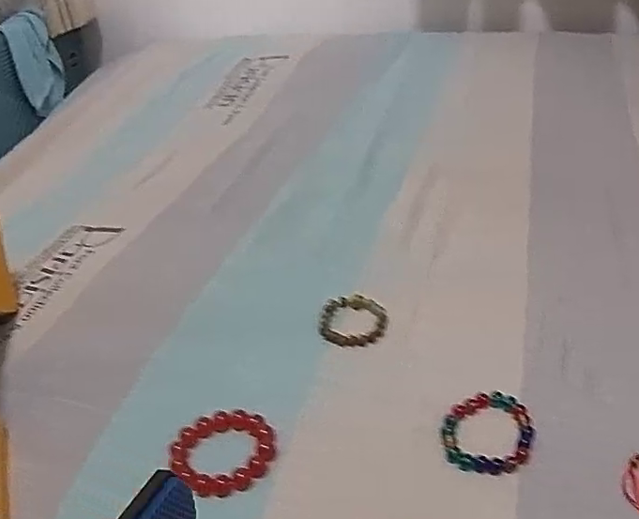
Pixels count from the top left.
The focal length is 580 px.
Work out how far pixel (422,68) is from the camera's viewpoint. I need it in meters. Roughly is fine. I'd say 0.98 meters.
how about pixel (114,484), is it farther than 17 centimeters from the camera Yes
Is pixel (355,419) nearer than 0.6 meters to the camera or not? Yes
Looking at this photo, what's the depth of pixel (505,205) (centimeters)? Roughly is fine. Roughly 60 centimeters.
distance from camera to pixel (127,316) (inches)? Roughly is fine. 21 inches, roughly.
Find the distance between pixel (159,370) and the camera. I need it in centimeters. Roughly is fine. The camera is 46 centimeters from pixel (159,370).
